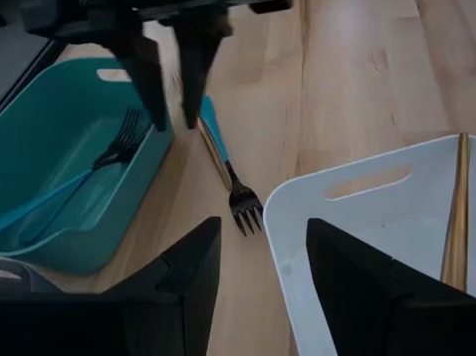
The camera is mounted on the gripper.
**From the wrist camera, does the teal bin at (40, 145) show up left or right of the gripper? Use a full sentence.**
Compared with the jaws, the teal bin at (40, 145) is off to the left.

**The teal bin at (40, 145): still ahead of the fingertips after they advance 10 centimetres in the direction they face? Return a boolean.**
True

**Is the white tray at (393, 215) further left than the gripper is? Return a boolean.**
False

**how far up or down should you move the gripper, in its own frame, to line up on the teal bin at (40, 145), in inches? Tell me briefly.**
Move the gripper 1.0 inches down.

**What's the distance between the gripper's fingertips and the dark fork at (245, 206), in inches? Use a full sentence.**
The dark fork at (245, 206) lies roughly 6.7 inches from the fingertips.

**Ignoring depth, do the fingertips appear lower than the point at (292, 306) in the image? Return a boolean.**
False.

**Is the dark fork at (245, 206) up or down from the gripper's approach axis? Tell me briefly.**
The gripper should go down.

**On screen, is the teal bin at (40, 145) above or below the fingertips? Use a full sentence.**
The teal bin at (40, 145) appears above the fingertips in the shot.

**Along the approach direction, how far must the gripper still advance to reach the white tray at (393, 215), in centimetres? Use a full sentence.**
The gripper's remaining advance to be level with the white tray at (393, 215) is 11.7 centimetres.

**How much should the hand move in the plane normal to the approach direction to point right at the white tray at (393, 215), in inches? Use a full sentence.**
Move the gripper 4.0 inches to the right and 2.0 inches down.

